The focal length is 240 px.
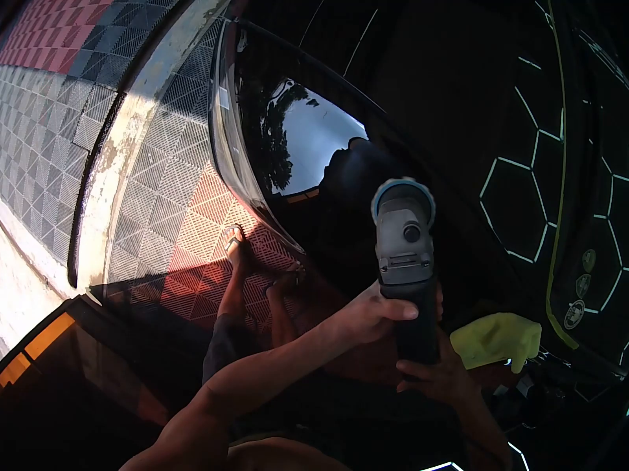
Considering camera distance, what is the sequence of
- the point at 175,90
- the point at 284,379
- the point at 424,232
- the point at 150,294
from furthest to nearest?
1. the point at 150,294
2. the point at 175,90
3. the point at 284,379
4. the point at 424,232

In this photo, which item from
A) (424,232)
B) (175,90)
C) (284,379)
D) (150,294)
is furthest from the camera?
(150,294)

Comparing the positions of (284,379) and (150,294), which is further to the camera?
(150,294)

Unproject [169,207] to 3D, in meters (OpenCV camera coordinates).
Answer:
(-0.714, -0.138, 1.034)

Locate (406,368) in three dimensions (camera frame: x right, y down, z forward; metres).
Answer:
(0.122, 0.175, 0.266)

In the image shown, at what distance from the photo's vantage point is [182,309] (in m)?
1.17

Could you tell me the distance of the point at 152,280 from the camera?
111.7cm

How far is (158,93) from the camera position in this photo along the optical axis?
0.92 metres

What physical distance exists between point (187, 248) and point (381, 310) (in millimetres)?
1103

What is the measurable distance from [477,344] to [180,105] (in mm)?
1433

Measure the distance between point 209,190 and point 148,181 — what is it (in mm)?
366

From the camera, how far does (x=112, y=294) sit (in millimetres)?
1109

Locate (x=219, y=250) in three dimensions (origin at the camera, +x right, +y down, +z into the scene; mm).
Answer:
(-458, 73, 1109)

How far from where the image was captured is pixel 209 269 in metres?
1.13

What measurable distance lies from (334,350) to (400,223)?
18.9 cm

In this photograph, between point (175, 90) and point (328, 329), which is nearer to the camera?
point (328, 329)

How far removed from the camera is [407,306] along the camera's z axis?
230 mm

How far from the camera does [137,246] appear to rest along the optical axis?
1065 mm

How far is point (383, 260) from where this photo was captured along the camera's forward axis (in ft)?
0.80

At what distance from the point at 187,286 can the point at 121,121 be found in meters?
1.02

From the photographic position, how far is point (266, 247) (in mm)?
1123

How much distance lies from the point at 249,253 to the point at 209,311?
0.43 meters
